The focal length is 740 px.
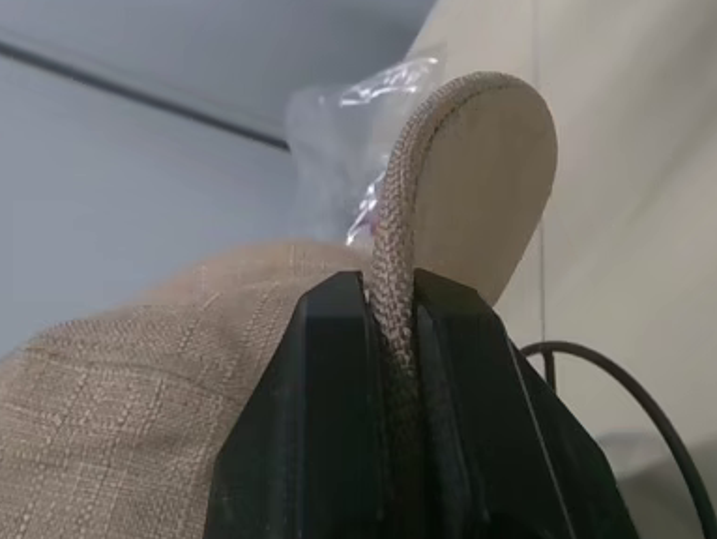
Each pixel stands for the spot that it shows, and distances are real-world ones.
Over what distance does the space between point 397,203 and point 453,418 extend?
0.104 feet

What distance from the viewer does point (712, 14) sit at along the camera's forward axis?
0.29 metres

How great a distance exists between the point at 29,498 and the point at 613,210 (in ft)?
0.90

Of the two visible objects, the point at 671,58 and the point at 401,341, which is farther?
the point at 671,58

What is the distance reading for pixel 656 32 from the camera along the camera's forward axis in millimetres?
324

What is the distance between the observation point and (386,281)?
8.4 cm

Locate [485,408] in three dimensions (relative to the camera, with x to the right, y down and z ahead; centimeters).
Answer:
(1.1, 1.3, 6.8)

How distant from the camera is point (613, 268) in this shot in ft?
0.99

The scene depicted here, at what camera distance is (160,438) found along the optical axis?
0.298ft

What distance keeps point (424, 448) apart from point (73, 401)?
52 mm

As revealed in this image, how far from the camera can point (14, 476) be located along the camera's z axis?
0.307ft

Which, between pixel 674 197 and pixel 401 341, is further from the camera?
pixel 674 197

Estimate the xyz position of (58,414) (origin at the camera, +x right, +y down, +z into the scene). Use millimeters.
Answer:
(-40, 20, 98)

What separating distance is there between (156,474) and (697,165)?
242mm

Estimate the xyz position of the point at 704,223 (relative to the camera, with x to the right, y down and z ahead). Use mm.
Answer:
(118, -16, 258)

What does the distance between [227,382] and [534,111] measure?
69 millimetres

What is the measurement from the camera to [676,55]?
0.30 metres

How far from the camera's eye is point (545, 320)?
33.8 centimetres

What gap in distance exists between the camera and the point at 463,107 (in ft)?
0.34
